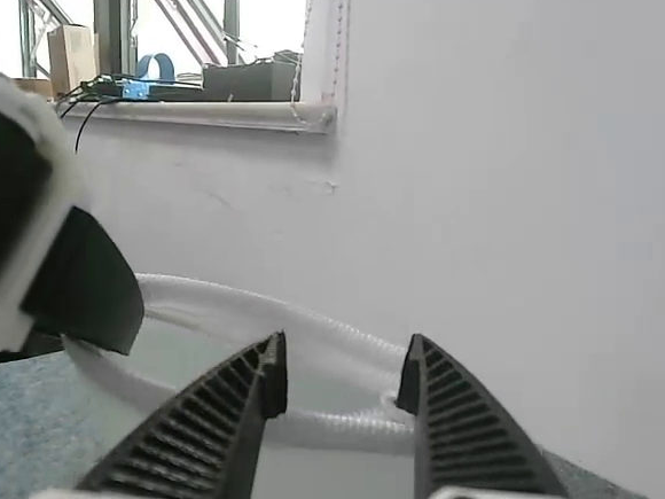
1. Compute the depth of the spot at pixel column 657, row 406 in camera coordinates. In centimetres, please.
37.2 centimetres
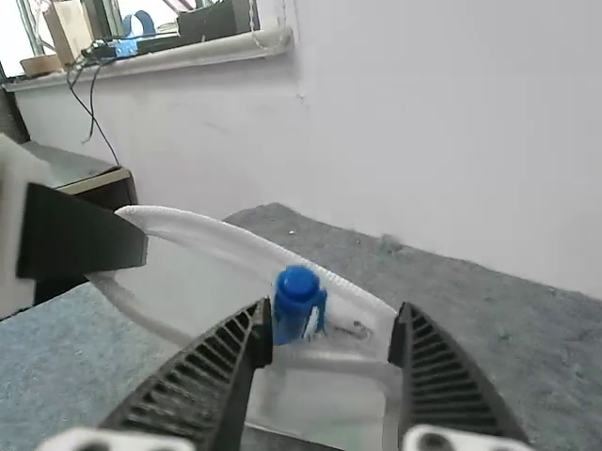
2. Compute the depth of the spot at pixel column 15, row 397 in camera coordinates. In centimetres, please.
36.1 centimetres
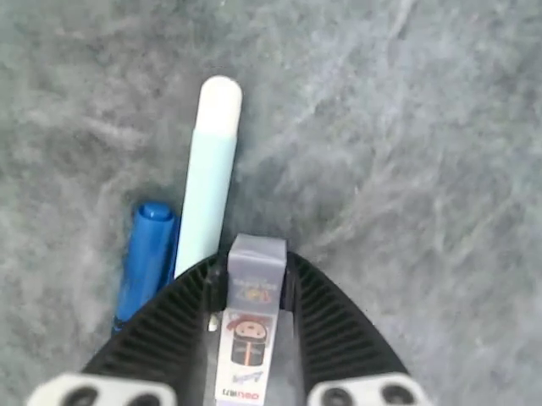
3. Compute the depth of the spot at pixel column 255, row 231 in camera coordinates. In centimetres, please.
12.2 centimetres
